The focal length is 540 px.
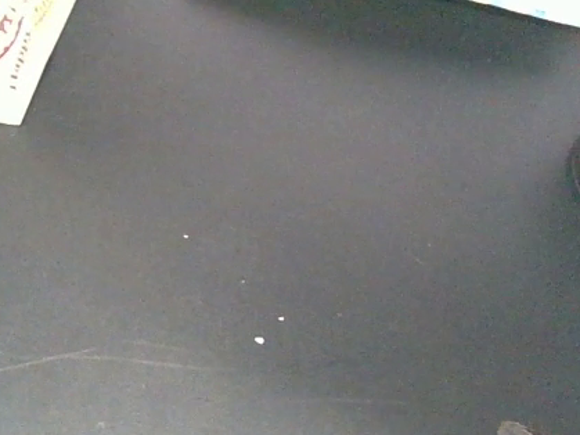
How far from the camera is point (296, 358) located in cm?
29.6

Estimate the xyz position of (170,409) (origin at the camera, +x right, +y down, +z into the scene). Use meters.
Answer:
(-0.065, 0.105, 0.284)

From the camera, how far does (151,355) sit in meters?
0.30

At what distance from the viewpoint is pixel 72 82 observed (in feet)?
1.27

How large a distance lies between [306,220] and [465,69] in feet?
0.49

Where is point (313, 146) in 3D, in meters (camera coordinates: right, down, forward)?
(0.014, -0.045, 0.356)

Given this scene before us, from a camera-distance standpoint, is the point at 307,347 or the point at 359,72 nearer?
the point at 307,347

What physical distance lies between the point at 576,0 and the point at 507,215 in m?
0.14

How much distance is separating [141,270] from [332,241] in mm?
116

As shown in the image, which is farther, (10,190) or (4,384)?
(10,190)

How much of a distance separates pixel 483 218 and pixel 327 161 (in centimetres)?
9.8

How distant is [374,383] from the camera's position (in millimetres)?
289

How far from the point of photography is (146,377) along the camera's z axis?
0.29 metres

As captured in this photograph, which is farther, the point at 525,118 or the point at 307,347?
the point at 525,118

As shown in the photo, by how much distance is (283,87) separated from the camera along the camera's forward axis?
378mm

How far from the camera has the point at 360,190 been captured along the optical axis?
0.34 m

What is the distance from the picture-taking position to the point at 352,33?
1.299ft

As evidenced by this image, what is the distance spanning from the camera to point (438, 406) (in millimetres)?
283

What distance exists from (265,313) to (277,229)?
0.05 m

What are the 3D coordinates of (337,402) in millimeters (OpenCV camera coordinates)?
(25, 98, 285)

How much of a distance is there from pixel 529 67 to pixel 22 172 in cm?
34.2
